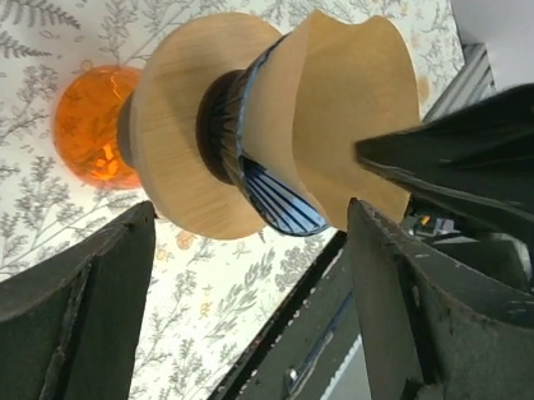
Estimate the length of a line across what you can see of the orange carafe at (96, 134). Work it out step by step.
True size ≈ 8.5 cm
Endpoints: (96, 68), (96, 186)
Size in the image = 186 - 68 = 118 px
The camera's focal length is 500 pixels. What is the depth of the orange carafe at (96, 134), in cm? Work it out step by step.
Distance = focal length × true size / size in the image = 500 × 8.5 / 118 = 36.0 cm
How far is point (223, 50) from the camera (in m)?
0.25
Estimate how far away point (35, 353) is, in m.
0.07
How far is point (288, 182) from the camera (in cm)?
18.9
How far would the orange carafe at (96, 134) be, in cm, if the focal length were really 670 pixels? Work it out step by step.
Distance = focal length × true size / size in the image = 670 × 8.5 / 118 = 48.3 cm
